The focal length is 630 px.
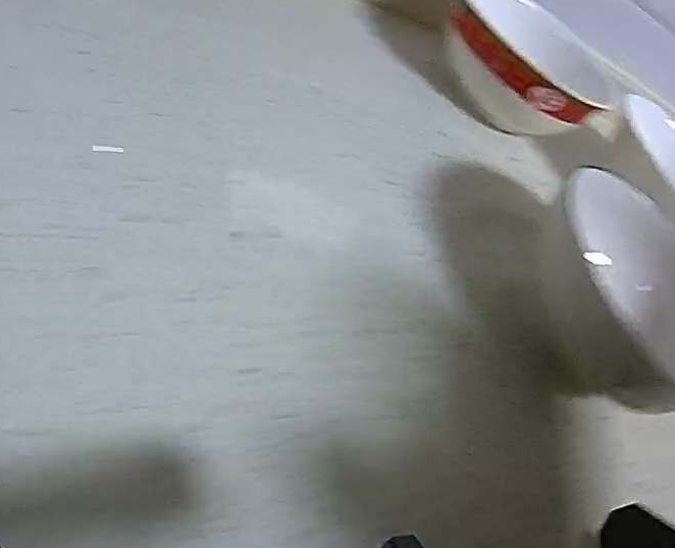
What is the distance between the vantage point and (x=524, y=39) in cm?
36.3

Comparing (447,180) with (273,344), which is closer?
(273,344)

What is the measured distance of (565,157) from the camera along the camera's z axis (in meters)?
0.394

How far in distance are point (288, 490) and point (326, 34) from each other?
0.252 metres

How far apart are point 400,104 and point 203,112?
0.119 meters

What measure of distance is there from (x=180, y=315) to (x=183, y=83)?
117 millimetres

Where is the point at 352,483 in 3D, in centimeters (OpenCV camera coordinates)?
(0.6, 6.5, 19.0)

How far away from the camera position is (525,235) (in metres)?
0.318

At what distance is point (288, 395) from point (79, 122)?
5.04 inches

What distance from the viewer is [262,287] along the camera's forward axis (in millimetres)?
215

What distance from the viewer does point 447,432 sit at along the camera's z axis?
22.1 centimetres

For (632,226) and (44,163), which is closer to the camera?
(44,163)

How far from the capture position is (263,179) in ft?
0.804

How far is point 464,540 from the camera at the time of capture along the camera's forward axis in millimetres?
199

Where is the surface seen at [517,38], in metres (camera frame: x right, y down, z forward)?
(0.117, -0.147, 0.361)

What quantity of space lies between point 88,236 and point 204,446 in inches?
3.10

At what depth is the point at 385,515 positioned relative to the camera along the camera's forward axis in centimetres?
18.9

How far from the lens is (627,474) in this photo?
0.867 ft

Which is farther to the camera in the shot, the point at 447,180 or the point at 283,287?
the point at 447,180

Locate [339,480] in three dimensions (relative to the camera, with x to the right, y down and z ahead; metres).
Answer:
(0.002, 0.064, 0.188)
